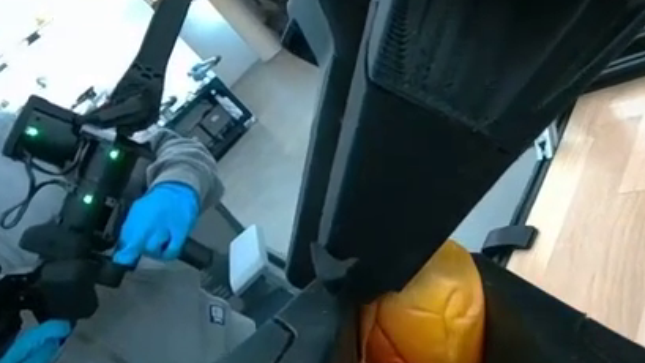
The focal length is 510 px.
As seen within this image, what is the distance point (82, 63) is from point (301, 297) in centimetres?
422.2

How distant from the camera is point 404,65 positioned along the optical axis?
0.080 metres

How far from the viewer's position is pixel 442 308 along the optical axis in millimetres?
86

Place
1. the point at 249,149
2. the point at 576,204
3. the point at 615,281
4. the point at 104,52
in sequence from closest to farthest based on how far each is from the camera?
1. the point at 615,281
2. the point at 576,204
3. the point at 104,52
4. the point at 249,149

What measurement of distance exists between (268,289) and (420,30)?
3.828 feet

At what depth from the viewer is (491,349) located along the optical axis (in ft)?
0.273

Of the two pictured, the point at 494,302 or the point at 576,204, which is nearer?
the point at 494,302

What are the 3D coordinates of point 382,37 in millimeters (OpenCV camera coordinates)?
(10, -23, 80)

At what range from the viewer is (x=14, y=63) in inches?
145.76

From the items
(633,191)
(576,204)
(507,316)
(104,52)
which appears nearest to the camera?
(507,316)

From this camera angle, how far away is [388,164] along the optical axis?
0.275 ft

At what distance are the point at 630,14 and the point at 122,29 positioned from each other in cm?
426.5

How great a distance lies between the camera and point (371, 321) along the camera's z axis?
8.9 centimetres

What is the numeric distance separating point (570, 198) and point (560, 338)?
48.0 centimetres

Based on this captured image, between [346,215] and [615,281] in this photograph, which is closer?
[346,215]

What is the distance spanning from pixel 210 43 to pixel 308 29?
17.119ft

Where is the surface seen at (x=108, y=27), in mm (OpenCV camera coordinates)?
(-1568, -1130, 3873)

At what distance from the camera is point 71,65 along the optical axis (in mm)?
3814

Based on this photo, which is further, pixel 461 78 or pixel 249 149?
pixel 249 149

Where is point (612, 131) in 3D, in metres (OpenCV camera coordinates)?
(0.308, -0.053, 0.518)

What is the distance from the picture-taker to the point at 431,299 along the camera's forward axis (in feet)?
0.286

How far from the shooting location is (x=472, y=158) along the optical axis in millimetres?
84

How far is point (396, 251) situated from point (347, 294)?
0.036 feet
